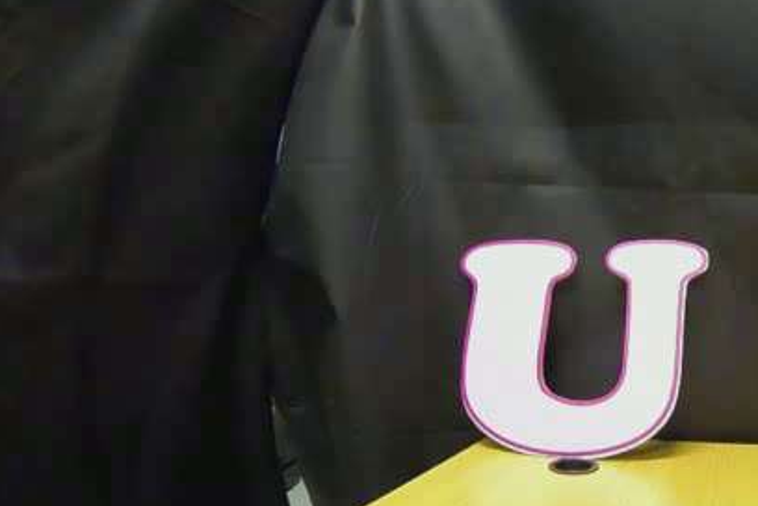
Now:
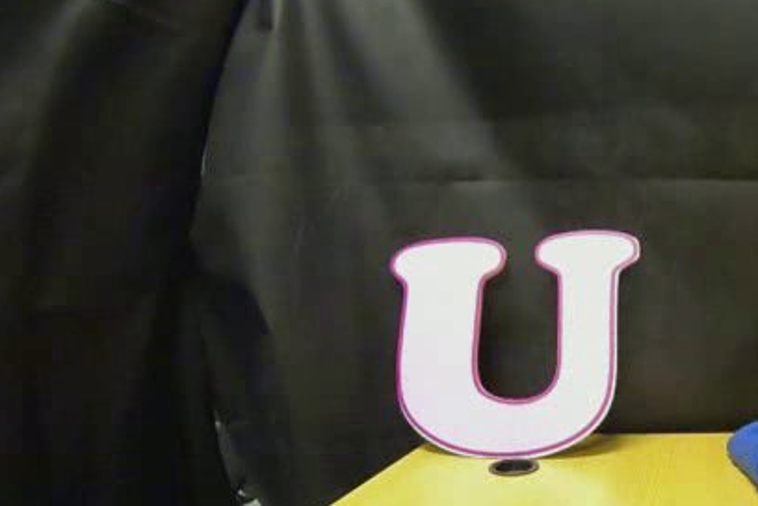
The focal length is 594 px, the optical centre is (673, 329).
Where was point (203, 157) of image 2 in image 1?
[278, 145]
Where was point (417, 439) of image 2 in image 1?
[477, 435]
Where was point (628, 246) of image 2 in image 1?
[698, 257]
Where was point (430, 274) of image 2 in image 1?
[500, 274]
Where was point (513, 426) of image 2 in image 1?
[575, 427]
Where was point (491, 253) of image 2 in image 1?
[562, 257]
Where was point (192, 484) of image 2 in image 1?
[244, 466]
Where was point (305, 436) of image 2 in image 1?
[364, 425]
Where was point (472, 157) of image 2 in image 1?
[547, 161]
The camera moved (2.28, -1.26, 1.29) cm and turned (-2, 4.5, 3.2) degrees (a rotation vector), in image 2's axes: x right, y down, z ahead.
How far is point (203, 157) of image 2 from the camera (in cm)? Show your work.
In image 1: (278, 145)
Lens distortion: too large to triangulate
Depth: about 55.0 cm
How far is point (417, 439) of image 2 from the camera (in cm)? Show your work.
In image 1: (477, 435)
Lens distortion: too large to triangulate
Depth: about 68.7 cm
